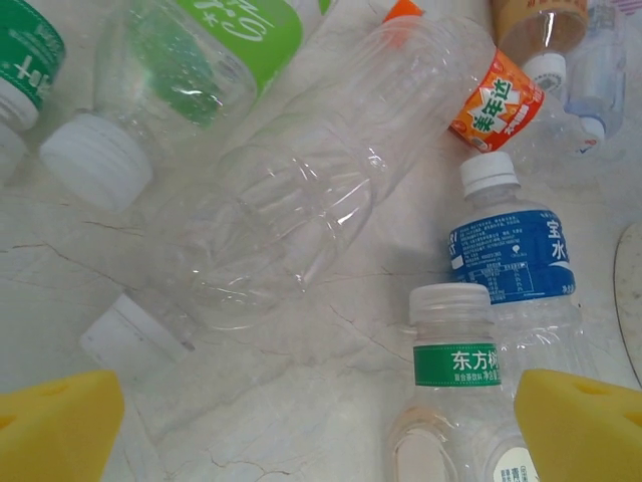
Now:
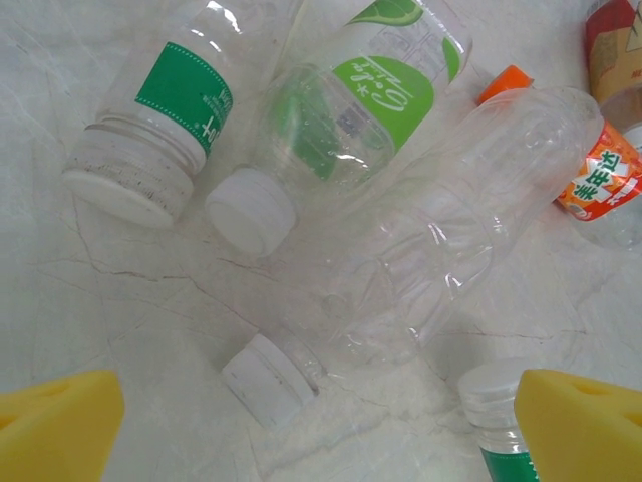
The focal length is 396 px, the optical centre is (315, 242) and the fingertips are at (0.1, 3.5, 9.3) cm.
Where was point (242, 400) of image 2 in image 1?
[99, 363]
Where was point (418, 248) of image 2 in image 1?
[283, 185]
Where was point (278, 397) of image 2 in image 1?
[138, 355]
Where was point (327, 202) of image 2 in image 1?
[184, 145]
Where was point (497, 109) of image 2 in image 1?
[377, 40]
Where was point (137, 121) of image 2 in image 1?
out of view
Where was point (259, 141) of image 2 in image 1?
[97, 82]
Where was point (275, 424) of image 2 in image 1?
[141, 383]
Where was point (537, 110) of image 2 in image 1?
[418, 38]
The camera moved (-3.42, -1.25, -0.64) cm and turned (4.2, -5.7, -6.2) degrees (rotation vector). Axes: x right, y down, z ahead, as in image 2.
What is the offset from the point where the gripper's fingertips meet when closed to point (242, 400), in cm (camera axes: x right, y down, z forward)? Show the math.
In image 1: (99, 363)
Lens distortion: small
Without the rotation = (99, 363) rotated by (-4.2, 5.7, 6.2) degrees = (131, 367)
Shift in x = 131 - 242 = -111 px
Pixels from centre = 131 - 315 = -184 px
Depth = (focal length * move right - pixels from centre * move ahead) / shift = (396 * (-3.42) - (-184) * (-0.64)) / (-111) = (-1354.32 - 117.76) / (-111) = -1472.08 / (-111) = 13.3 cm
Right of the camera = (x - centre x) * depth / focal length = (242 - 315) * 13.3 / 396 = -2.5 cm
Down from the camera = (y - centre y) * depth / focal length = (400 - 242) * 13.3 / 396 = 5.3 cm
From the fingertips = (right, down, depth) - fingertips = (-2.5, 5.3, 13.3) - (0.1, 3.5, 9.3) = (-2.6, 1.8, 4.0) cm
Would closing now pinch that exact spot? no
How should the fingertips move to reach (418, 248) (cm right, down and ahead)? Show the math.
In image 1: (283, 185)
Lens distortion: small
Without the rotation = (283, 185) rotated by (-4.2, 5.7, 6.2) degrees = (327, 213)
Shift in x = 327 - 418 = -91 px
Pixels from centre = 327 - 315 = 12 px
Depth = (focal length * move right - pixels from centre * move ahead) / shift = (396 * (-3.42) - 12 * (-0.64)) / (-91) = (-1354.32 - (-7.68)) / (-91) = -1346.64 / (-91) = 14.8 cm
Right of the camera = (x - centre x) * depth / focal length = (418 - 315) * 14.8 / 396 = 3.8 cm
Down from the camera = (y - centre y) * depth / focal length = (248 - 242) * 14.8 / 396 = 0.2 cm
From the fingertips = (right, down, depth) - fingertips = (3.8, 0.2, 14.8) - (0.1, 3.5, 9.3) = (3.7, -3.3, 5.5) cm
Would closing now pinch that exact spot? no
